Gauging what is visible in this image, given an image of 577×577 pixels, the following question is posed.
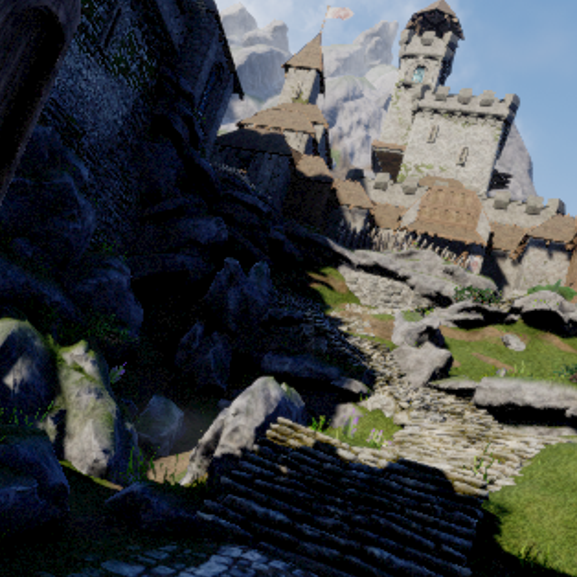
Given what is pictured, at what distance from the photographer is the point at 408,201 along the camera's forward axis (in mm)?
64781

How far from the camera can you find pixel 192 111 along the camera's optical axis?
31761 millimetres

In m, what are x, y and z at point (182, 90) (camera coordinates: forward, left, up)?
(30.67, 5.57, 10.10)

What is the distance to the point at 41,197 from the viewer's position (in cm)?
1768

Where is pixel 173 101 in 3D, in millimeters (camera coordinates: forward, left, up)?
(30669, 6059, 9567)

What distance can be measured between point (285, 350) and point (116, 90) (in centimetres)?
1409

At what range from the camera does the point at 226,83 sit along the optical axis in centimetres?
3815

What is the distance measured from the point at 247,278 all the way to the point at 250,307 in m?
2.44

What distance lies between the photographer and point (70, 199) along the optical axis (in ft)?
60.9

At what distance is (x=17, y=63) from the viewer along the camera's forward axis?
91.8 inches

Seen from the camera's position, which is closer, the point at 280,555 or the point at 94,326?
the point at 280,555

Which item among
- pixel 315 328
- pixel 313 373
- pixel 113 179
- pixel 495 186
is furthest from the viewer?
pixel 495 186

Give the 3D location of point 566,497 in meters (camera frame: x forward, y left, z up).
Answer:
(11.83, -5.31, -4.07)

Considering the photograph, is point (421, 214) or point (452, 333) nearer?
point (452, 333)

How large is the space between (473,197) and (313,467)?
4117 centimetres

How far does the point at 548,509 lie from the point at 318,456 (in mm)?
4447

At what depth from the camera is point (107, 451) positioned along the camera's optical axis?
11.9 metres

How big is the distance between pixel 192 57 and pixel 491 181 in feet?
164

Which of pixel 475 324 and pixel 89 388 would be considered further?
pixel 475 324

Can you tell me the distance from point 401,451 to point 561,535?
5331 millimetres

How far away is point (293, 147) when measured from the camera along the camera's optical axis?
51.6m

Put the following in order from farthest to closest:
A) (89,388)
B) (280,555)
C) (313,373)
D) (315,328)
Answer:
1. (315,328)
2. (313,373)
3. (89,388)
4. (280,555)

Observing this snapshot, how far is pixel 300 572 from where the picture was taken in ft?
23.6
